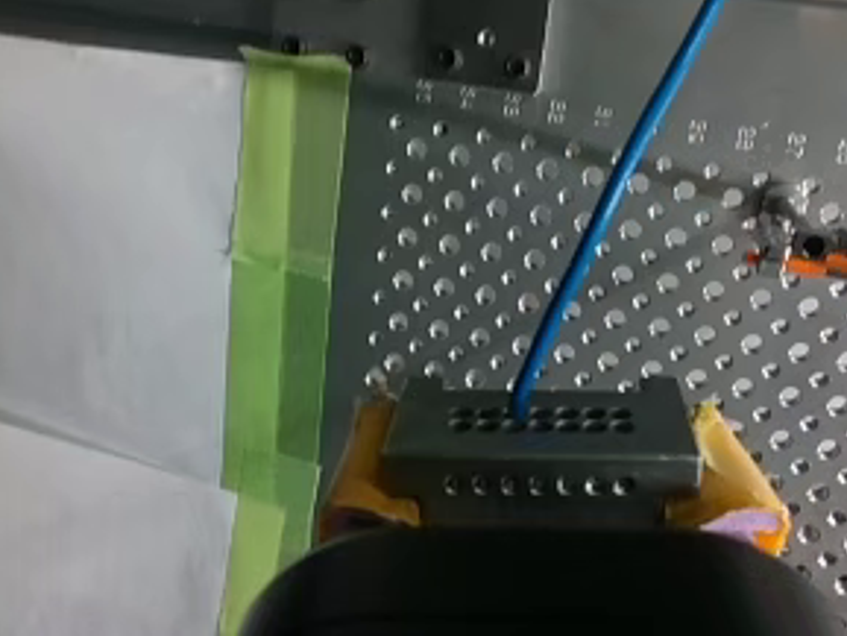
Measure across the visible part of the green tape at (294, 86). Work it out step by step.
Physical size: about 4.9 cm
Opposite edges: (230, 342), (327, 349)
Size in pixels = sqrt((327 - 230)^2 + (349 - 342)^2) = 97 px
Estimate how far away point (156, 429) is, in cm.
45.2
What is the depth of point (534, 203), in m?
0.39
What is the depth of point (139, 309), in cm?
44.0
